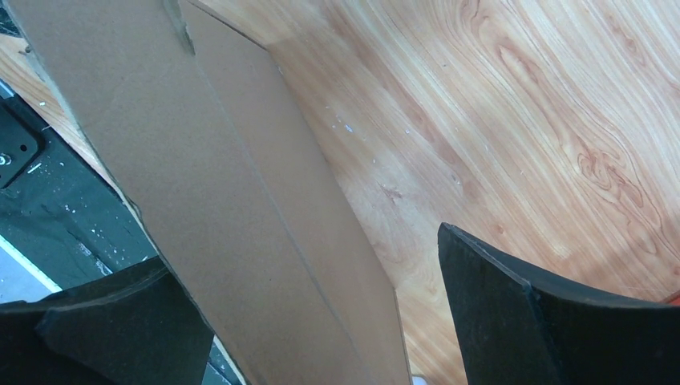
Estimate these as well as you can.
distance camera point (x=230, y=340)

Approximately 9 cm.

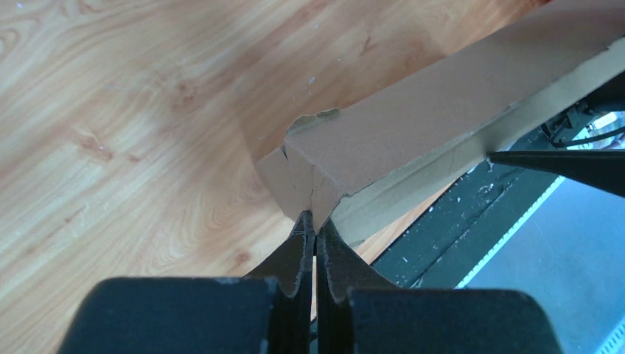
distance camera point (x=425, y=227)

Approximately 40 cm.

